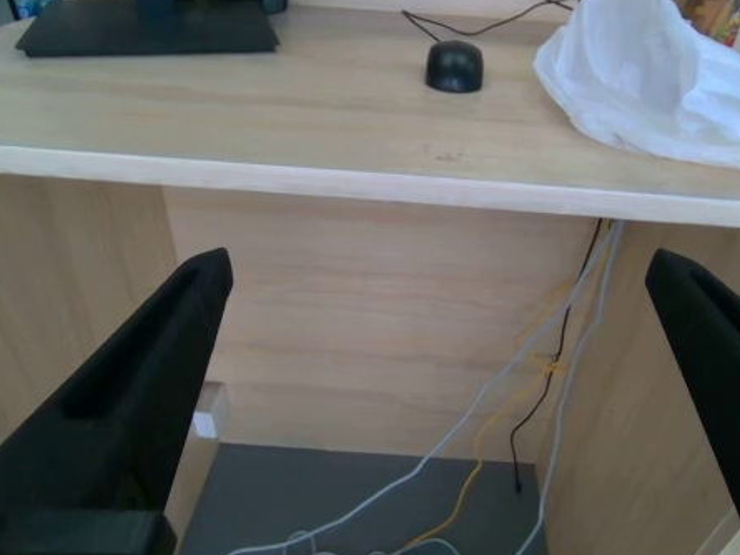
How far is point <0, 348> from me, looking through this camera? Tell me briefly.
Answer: Approximately 61.9 centimetres.
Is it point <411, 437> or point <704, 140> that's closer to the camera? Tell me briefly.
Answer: Should be point <704, 140>.
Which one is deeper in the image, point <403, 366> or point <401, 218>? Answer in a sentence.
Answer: Point <403, 366> is further away.
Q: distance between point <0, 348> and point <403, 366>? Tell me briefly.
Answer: Roughly 68.4 centimetres in a straight line.
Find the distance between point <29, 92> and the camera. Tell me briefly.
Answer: 43.8 centimetres from the camera.
